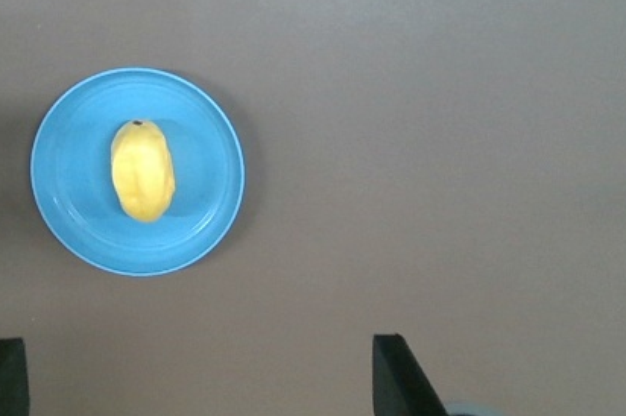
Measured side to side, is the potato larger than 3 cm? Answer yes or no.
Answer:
Yes
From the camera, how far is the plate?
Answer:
Approx. 55.7 cm
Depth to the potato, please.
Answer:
Approx. 49.6 cm
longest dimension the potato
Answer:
Approx. 8.8 cm
